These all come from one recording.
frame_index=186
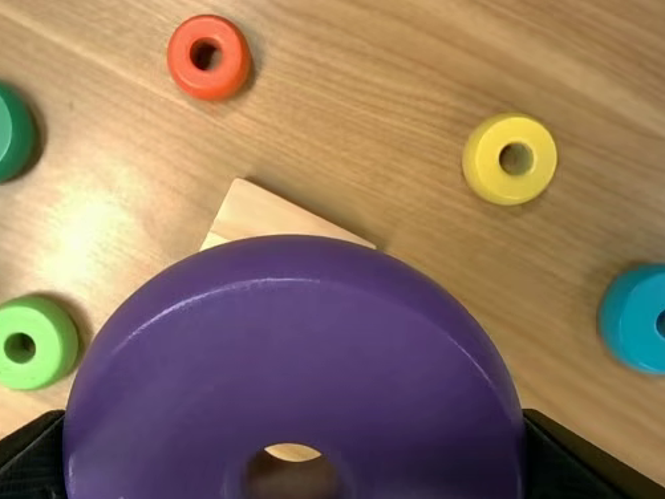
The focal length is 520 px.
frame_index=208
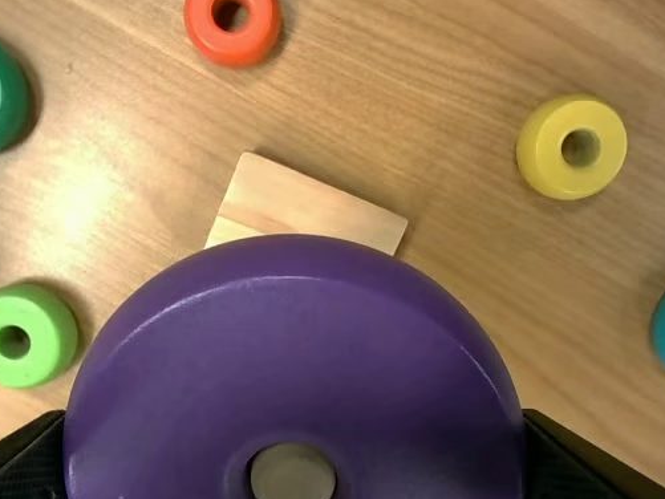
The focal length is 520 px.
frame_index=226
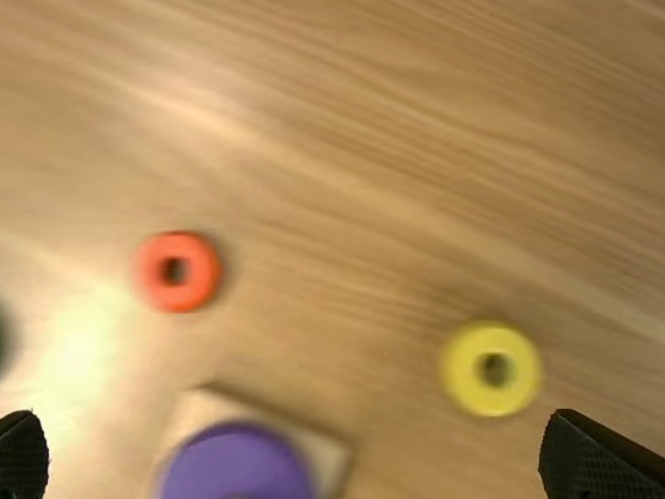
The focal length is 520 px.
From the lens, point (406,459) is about 28 centimetres away.
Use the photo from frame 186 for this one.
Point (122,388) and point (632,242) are 31 centimetres apart.
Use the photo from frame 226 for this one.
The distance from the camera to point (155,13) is 29 centimetres.
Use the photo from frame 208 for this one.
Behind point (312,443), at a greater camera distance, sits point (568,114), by 17 centimetres.
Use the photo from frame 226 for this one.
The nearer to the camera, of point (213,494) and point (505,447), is point (213,494).
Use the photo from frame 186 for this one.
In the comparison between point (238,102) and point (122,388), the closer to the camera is point (122,388).
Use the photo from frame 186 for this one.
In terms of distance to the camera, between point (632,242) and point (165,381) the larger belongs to point (632,242).
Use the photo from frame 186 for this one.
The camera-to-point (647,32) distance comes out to 30 centimetres.
